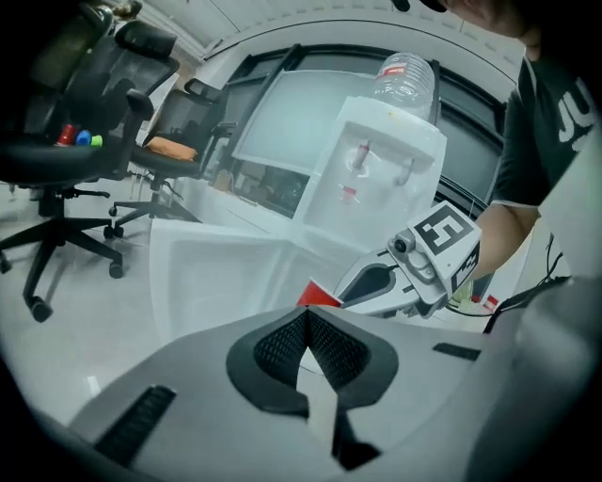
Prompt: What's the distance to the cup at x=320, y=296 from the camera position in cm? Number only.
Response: 16.7

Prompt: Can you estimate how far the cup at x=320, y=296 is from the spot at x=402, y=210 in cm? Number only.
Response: 30.4

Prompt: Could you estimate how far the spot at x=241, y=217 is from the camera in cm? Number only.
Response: 89.9

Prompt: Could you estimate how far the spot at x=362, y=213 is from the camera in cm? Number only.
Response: 33.7

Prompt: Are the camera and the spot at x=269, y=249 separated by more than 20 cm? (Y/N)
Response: Y

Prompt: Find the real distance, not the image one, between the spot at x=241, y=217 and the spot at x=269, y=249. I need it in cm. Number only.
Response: 65.7

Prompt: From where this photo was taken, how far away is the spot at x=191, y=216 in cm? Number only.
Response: 107.2

